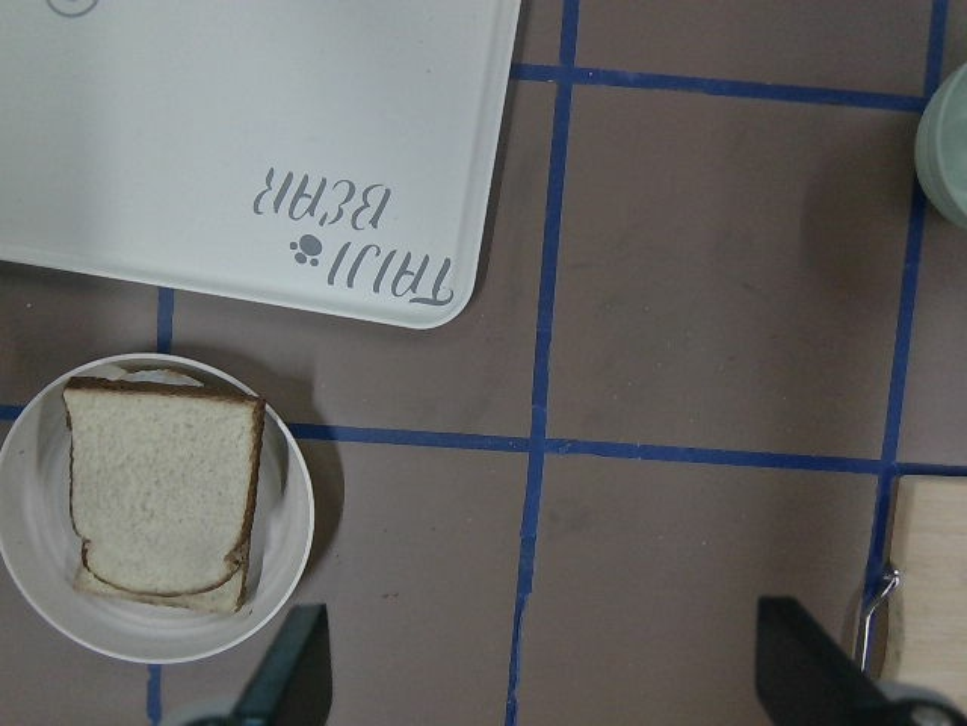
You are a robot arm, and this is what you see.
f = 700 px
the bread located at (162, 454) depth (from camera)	41.4 centimeters.
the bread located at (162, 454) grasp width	10.6 centimeters.
